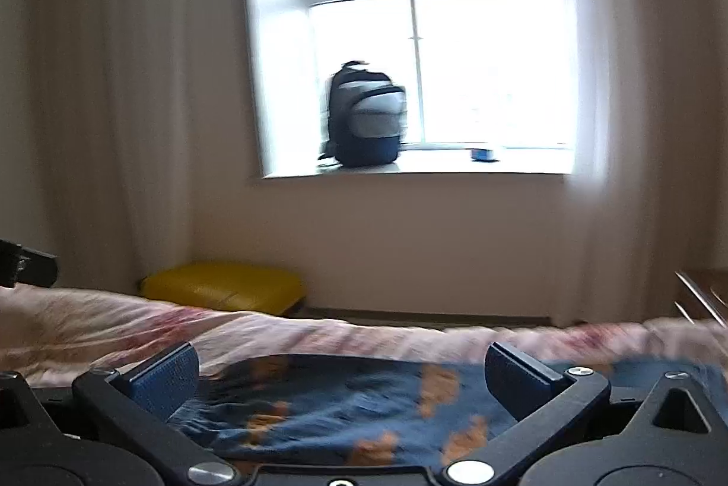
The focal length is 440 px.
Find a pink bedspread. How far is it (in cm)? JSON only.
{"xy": [21, 323], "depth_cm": 62.5}
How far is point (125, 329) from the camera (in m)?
0.642
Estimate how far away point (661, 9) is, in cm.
106.2
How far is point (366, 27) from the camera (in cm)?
219.7
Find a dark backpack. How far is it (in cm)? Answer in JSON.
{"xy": [364, 103], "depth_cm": 171.9}
